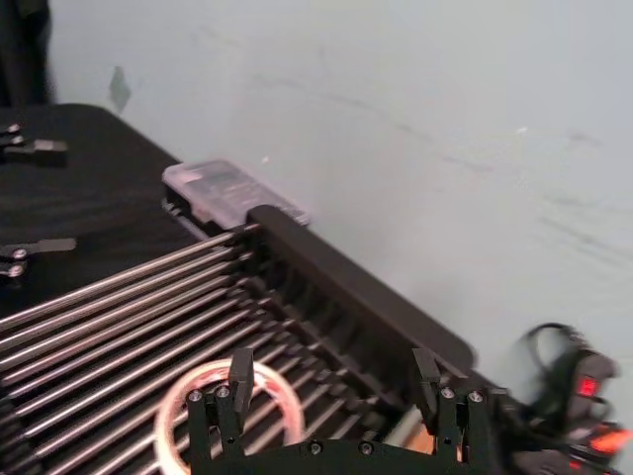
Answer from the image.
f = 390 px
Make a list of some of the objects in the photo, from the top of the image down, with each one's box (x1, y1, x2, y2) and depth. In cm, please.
1. clear plastic box: [163, 159, 310, 230]; 43.7 cm
2. black metal roller rack: [0, 207, 474, 475]; 27.2 cm

